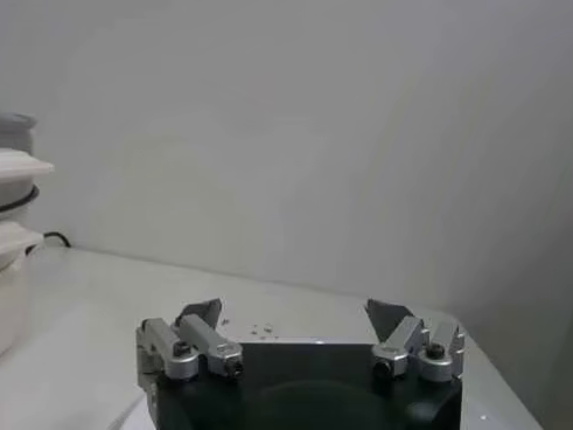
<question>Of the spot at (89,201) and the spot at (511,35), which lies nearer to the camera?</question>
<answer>The spot at (511,35)</answer>
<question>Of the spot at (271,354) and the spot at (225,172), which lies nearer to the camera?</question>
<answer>The spot at (271,354)</answer>
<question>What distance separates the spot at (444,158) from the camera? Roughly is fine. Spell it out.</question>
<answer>Twenty-two inches</answer>
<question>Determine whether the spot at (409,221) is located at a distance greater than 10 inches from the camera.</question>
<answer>Yes</answer>
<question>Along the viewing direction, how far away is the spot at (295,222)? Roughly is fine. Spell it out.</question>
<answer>Twenty-four inches</answer>
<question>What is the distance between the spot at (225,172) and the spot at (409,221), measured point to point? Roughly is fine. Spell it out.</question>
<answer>Eleven inches</answer>
